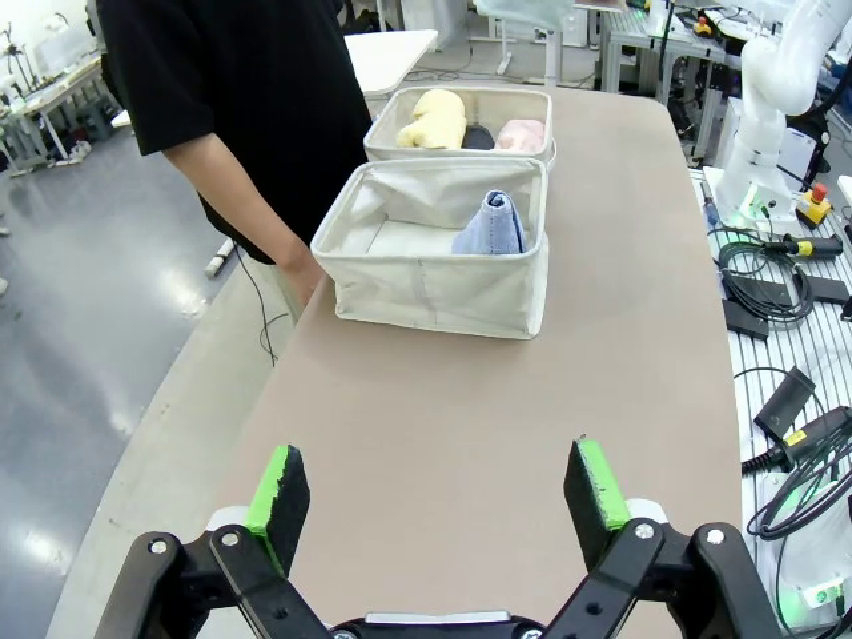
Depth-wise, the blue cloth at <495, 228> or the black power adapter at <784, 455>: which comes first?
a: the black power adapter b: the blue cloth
b
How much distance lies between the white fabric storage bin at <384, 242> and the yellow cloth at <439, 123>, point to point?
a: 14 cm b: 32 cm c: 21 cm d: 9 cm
c
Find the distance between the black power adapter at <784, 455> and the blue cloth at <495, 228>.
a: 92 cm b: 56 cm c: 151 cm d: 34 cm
b
